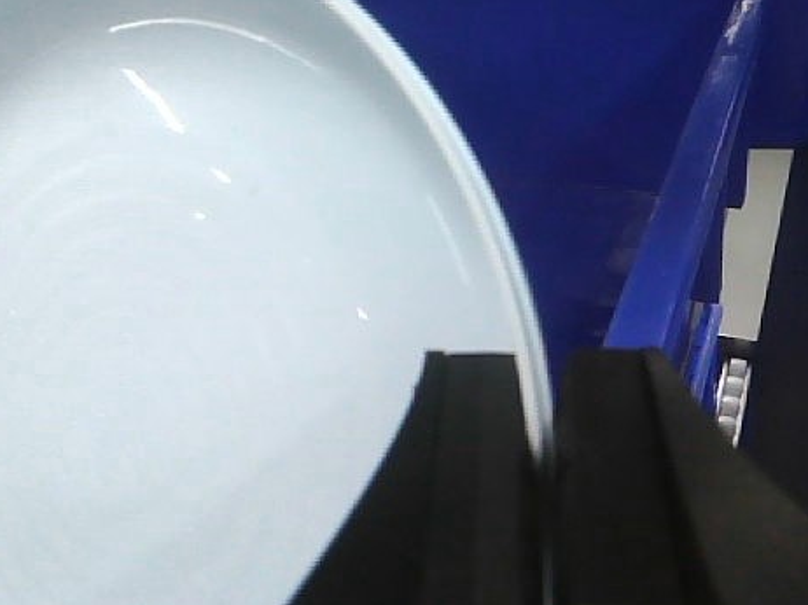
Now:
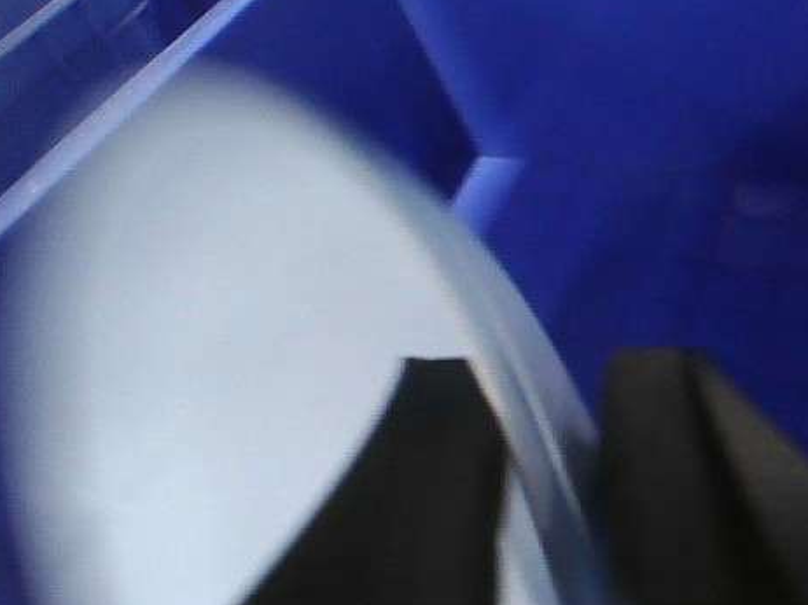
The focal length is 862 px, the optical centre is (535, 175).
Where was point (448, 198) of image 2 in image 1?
hidden
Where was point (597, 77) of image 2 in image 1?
[456, 99]
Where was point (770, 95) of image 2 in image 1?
[574, 118]
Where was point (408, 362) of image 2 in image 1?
on the gripper
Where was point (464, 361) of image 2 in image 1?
on the gripper
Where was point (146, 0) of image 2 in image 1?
hidden
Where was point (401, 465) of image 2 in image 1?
on the gripper
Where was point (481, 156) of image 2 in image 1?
hidden
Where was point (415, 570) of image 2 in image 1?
on the gripper
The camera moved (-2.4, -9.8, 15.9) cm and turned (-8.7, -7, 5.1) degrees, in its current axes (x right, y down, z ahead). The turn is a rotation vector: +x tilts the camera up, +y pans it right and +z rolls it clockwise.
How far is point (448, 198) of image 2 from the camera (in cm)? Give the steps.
Match in image 1: hidden, so can't triangulate
Depth ~ 52.9 cm
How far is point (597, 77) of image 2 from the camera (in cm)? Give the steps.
Match in image 1: (456, 99)
Lens distortion: small
Without the rotation = (456, 99) rotated by (8.7, 7, -5.1) degrees = (548, -32)
Parallax in y = -32 - 77 = -109 px
Pixels from centre = -32 - 175 = -207 px
Depth = (focal length * move down - pixels from centre * move ahead) / parallax = (862 * (-9.8) - (-207) * 15.9) / (-109) = (-8447.6 - (-3291.3)) / (-109) = -5156.3 / (-109) = 47.3 cm
